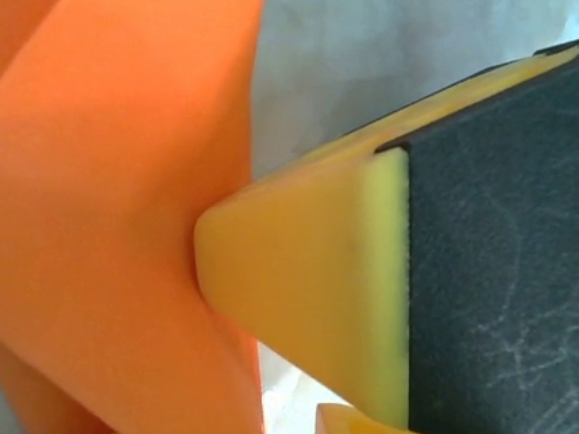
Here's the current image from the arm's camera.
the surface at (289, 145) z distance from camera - 0.103 m
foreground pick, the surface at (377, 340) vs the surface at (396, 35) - the surface at (377, 340)
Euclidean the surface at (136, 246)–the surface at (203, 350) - 0.020 m
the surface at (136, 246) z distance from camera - 0.079 m
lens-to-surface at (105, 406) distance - 0.070 m
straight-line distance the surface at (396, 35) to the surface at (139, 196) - 0.076 m
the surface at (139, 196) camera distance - 0.080 m
